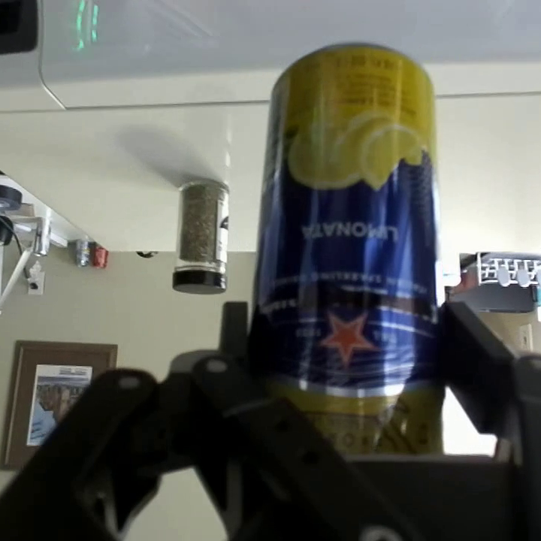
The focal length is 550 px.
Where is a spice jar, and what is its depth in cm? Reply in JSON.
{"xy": [203, 209], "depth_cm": 44.5}
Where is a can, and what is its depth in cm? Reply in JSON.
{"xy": [346, 294], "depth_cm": 13.7}
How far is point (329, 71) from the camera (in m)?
0.16
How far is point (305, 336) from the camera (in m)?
0.14
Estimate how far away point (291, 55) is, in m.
0.30
